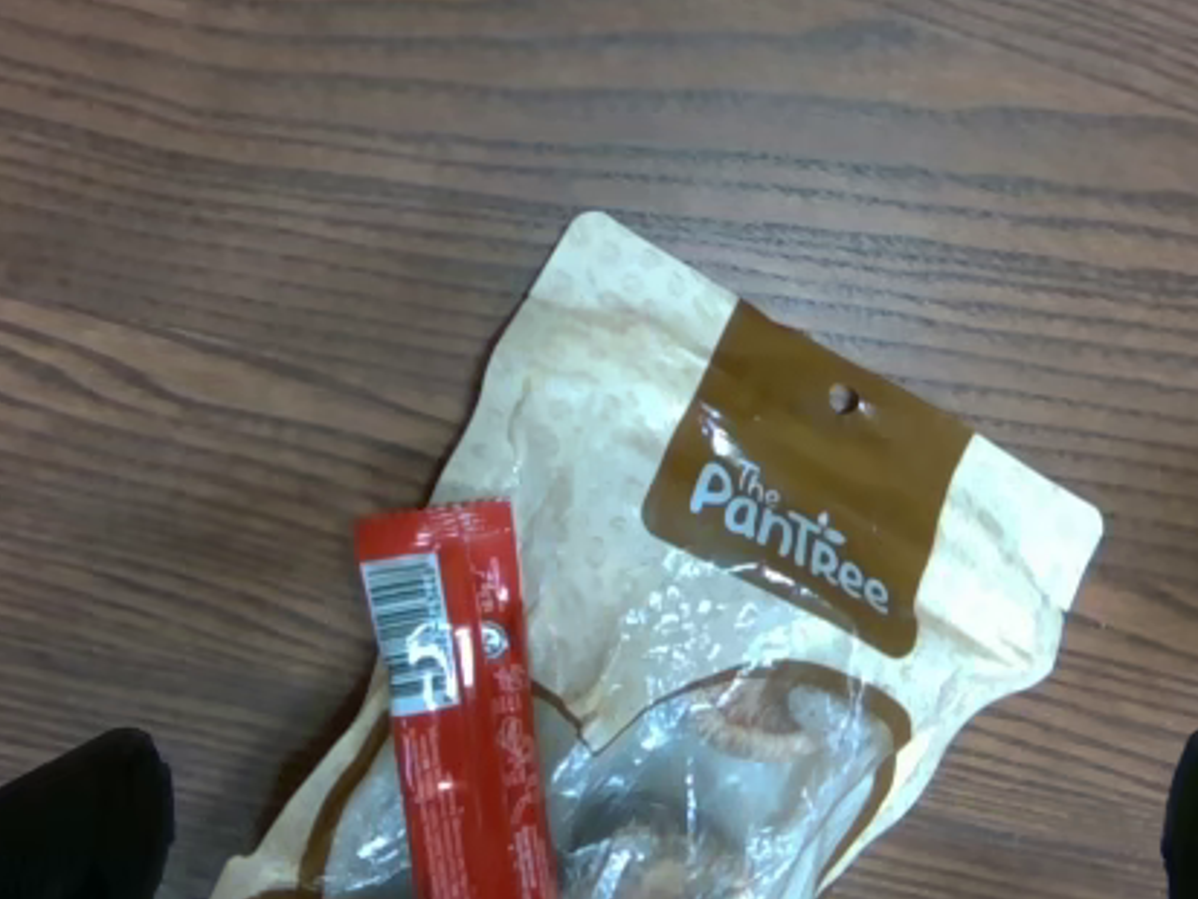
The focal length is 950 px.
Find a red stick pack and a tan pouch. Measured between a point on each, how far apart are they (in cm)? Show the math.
Red stick pack: pixel (459, 740), depth ≈ 19.4 cm
Tan pouch: pixel (810, 520), depth ≈ 21.1 cm
Offset across the image ≈ 8.7 cm
Depth offset = 21.1 − 19.4 = 1.7 cm
Distance = √(offset across the image² + depth offset²) = √(8.7² + 1.7²) = 8.9 cm
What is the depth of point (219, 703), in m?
0.216
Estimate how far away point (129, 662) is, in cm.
21.3
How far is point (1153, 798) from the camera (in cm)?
25.0
